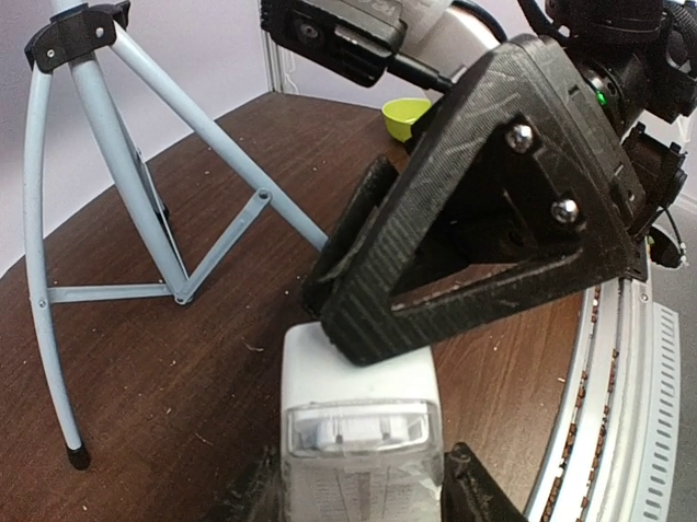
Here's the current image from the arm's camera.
What's the camera depth reading for pixel (207, 267)? Answer in centimetres. A rough figure will do. Tell me briefly. Answer: About 29 centimetres.
distance from camera to pixel (41, 297)? Answer in centimetres. A rough figure will do. Tell me briefly. Answer: Roughly 18 centimetres from the viewpoint.
Does pixel (597, 292) sit beyond the 60 centimetres mark from the camera? Answer: Nope.
What's the depth to pixel (57, 443)? Answer in centimetres. A rough figure will do. Tell me briefly. Answer: 24 centimetres from the camera.
Note to self: check how much farther pixel (163, 480) is from the camera than pixel (384, 490). Answer in centimetres. A rough figure will do. Tell me briefly. Answer: Roughly 16 centimetres.
Tell me the distance from the camera to pixel (130, 233). Answer in centimetres. A rough figure will do. Answer in a sentence. Answer: It's about 45 centimetres away.
Pixel (384, 490) and pixel (57, 443): distance? Answer in centimetres. A rough figure will do. Answer in a sentence. Answer: They're about 35 centimetres apart.
